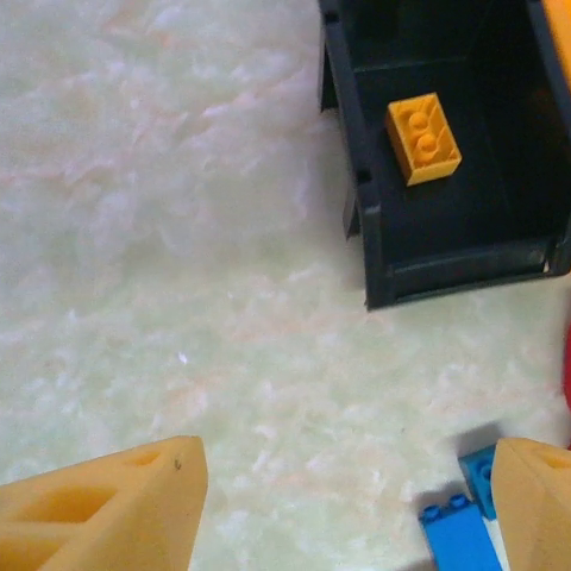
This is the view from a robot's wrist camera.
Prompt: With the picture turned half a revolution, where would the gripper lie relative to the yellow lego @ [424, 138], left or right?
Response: right

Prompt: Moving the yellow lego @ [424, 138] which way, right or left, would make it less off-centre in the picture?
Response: left

